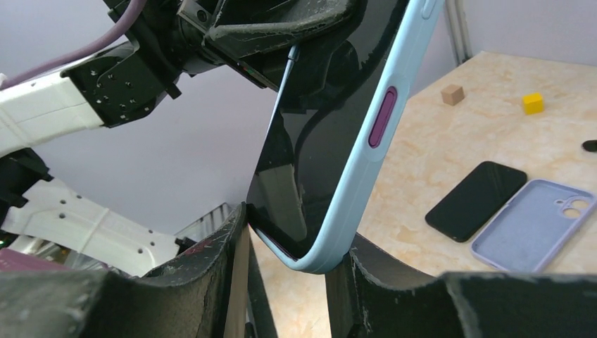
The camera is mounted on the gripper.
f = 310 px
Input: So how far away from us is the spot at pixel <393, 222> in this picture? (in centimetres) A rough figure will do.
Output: Maybe 49 centimetres.
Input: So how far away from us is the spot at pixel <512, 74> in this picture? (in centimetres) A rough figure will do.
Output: Maybe 62 centimetres.
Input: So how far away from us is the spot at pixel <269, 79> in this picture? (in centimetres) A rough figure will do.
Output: Maybe 19 centimetres.
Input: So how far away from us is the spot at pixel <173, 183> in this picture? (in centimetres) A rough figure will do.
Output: Maybe 72 centimetres.
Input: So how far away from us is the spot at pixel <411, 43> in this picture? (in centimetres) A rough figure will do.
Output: Maybe 9 centimetres.
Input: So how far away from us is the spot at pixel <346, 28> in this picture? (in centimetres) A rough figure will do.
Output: Maybe 12 centimetres.
